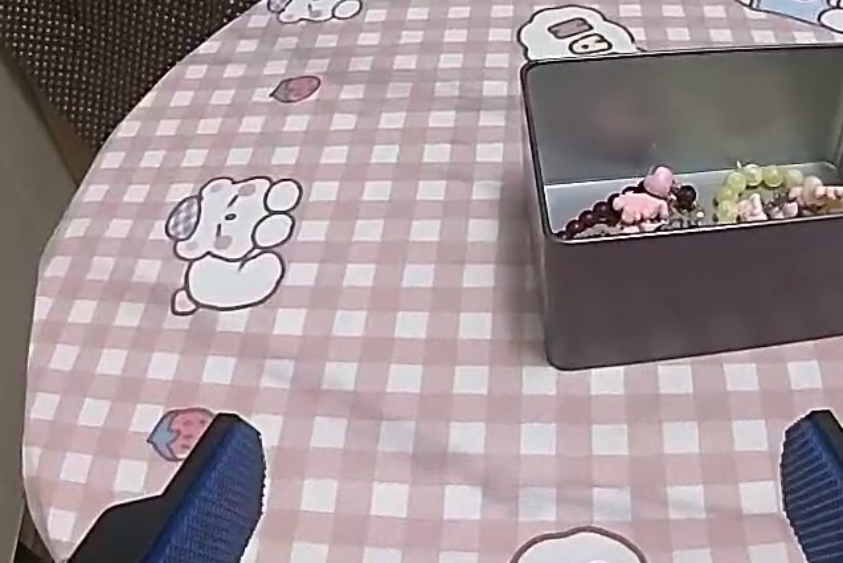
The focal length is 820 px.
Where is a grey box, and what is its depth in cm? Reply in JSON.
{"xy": [815, 109], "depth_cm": 32.9}
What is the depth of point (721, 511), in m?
0.250
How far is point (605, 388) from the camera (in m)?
0.285
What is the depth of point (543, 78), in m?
0.308
